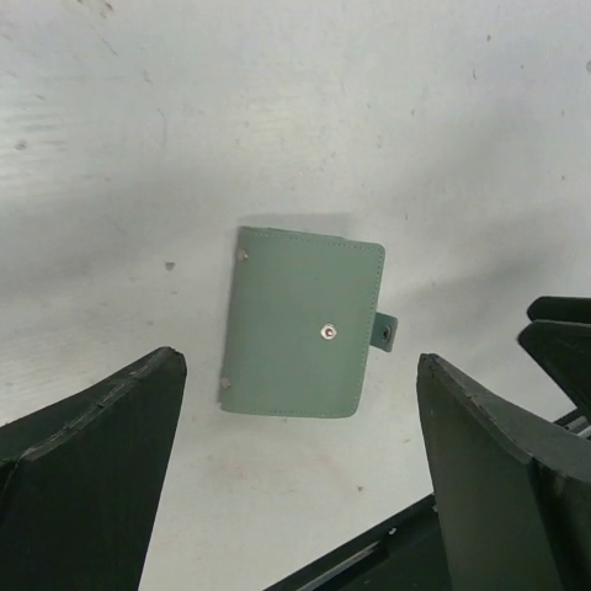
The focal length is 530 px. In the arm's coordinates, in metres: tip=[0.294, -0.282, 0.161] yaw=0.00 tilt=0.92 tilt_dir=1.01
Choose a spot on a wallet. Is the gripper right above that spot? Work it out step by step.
Wallet: pixel (305, 320)
Spot straight below the gripper: (139, 297)
Offset right in the picture ≈ 0.084 m
Offset up in the picture ≈ -0.016 m
Picture right, in the arm's axes = (cos(yaw), sin(yaw)) = (cos(0.00), sin(0.00)) = (1.000, 0.000)
Picture up, in the arm's axes = (-sin(yaw), cos(yaw)) = (0.000, 1.000)
Move = offset right * picture right + offset up * picture up = 0.084 * (1.000, 0.000) + (-0.016) * (0.000, 1.000) = (0.084, -0.016) m
Goal = tip + move = (0.294, -0.282) + (0.084, -0.016) = (0.378, -0.298) m
Length of the move = sqrt(0.084^2 + (-0.016)^2) = 0.086 m
Lined up (within 0.02 m)? 0.086 >= 0.02, so no
